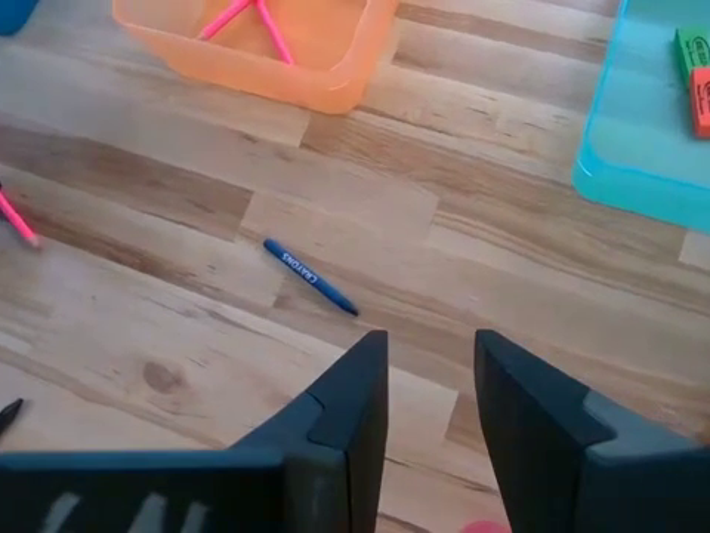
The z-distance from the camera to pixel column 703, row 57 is 0.330 meters.
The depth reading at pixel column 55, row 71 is 0.448 meters.
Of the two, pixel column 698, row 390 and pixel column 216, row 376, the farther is pixel column 216, row 376.
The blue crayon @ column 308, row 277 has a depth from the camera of 0.348 meters.
